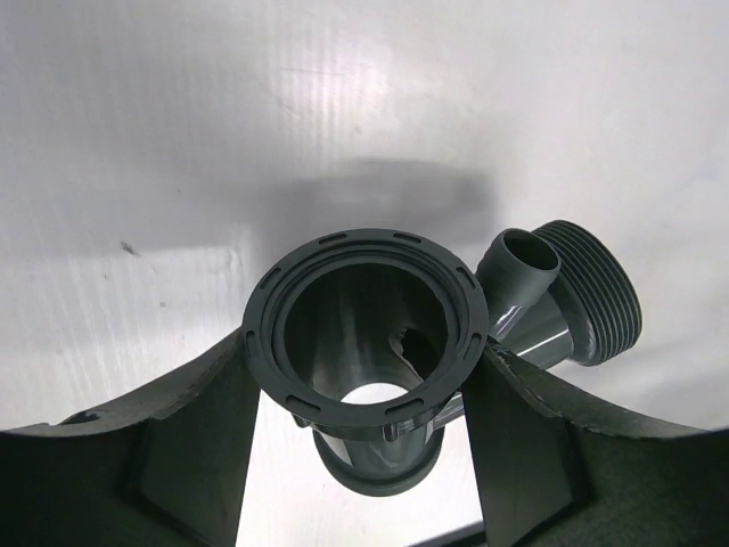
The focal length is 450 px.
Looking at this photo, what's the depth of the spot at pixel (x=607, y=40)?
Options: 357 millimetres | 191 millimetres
191 millimetres
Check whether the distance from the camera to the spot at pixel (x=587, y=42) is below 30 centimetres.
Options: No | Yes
Yes
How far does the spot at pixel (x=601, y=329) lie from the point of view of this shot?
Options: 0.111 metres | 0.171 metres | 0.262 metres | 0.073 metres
0.171 metres
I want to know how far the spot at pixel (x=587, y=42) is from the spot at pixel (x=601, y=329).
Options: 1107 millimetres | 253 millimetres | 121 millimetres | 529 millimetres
121 millimetres
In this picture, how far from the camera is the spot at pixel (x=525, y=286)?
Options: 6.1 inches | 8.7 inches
6.1 inches
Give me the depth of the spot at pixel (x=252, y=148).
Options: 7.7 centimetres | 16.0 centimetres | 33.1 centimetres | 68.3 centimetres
16.0 centimetres
